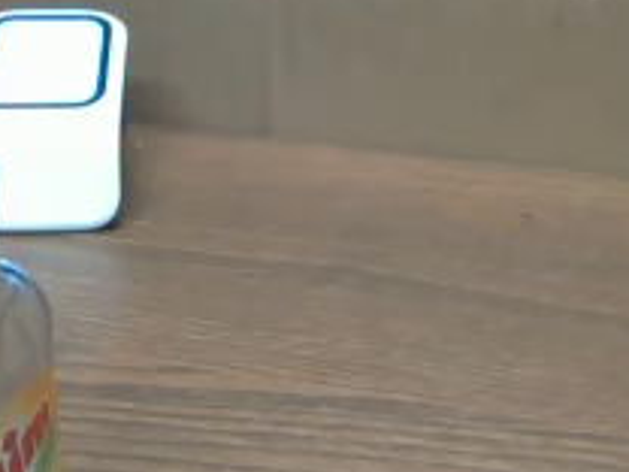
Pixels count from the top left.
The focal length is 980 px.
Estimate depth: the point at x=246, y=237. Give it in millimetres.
529 mm
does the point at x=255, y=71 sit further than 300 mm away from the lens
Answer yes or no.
yes
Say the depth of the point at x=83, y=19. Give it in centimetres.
56.7 cm
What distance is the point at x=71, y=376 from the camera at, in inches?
16.5 in
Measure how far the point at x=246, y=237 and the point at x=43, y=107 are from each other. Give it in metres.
0.127 m
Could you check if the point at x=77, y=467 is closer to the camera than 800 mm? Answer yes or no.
yes
